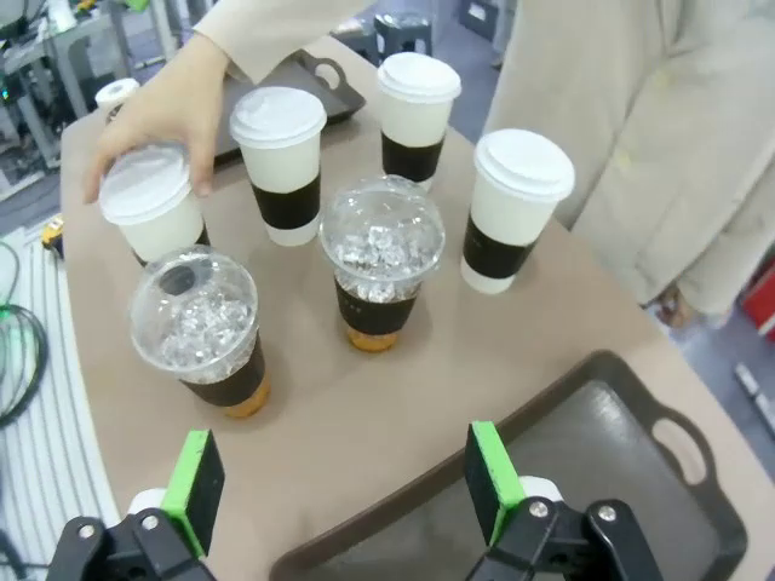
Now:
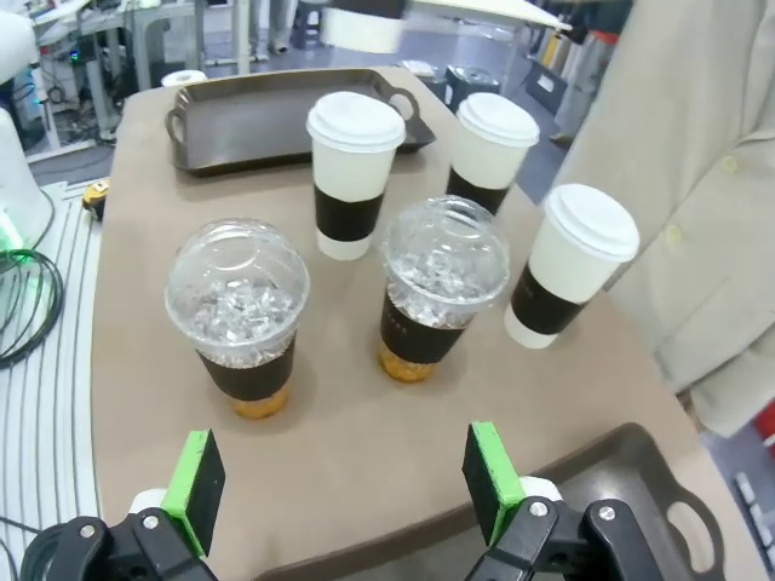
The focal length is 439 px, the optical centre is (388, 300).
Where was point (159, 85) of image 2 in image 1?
[93, 103]
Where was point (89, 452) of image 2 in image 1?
[106, 480]
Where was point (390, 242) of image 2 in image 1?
[325, 234]
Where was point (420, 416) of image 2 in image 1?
[396, 382]
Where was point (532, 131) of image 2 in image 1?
[453, 82]
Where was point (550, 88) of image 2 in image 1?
[482, 16]
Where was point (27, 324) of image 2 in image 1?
[20, 376]
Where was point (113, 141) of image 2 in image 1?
[59, 169]
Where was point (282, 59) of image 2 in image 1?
hidden
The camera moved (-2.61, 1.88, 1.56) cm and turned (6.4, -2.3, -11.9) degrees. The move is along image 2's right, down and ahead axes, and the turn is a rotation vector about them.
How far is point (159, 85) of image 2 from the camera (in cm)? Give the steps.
Same point in image 1: (93, 103)
Lens distortion: too large to triangulate
Depth ≈ 210.4 cm
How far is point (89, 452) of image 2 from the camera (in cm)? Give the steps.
Same point in image 1: (106, 480)
Lens distortion: too large to triangulate
Depth ≈ 42.6 cm
